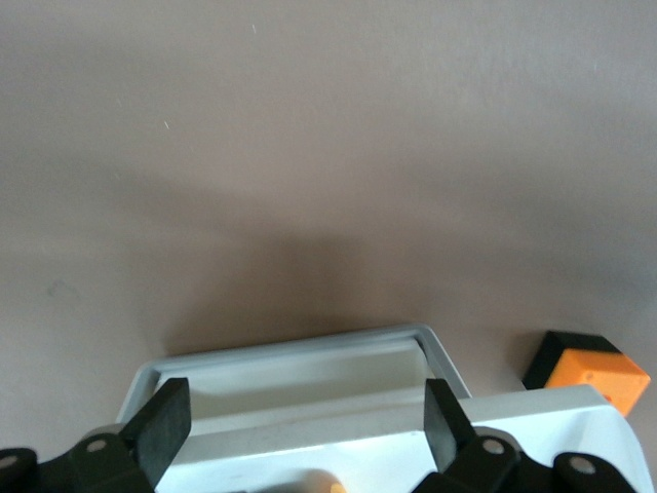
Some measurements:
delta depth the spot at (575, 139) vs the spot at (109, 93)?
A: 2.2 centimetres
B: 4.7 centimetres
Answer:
B
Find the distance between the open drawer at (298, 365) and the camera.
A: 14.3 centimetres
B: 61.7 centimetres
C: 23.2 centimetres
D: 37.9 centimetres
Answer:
D
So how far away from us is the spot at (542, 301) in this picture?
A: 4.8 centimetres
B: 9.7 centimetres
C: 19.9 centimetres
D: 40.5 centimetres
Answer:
D
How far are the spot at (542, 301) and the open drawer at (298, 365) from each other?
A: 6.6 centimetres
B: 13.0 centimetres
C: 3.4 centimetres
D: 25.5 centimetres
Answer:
D
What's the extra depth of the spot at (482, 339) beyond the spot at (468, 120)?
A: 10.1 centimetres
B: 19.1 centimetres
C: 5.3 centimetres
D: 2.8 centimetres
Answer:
A
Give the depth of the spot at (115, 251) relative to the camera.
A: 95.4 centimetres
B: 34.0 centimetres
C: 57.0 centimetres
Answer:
B
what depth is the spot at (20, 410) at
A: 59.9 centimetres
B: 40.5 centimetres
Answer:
B
